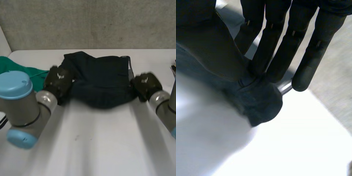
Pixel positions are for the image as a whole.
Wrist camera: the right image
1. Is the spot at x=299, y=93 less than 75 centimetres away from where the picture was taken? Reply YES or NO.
YES
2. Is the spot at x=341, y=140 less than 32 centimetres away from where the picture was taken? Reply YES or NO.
NO
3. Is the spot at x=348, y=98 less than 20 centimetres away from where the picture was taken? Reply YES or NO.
NO
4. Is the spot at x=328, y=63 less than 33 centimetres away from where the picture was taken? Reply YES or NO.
NO
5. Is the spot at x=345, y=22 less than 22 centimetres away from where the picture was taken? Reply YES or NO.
NO
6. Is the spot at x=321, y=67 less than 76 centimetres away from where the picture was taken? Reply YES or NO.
YES
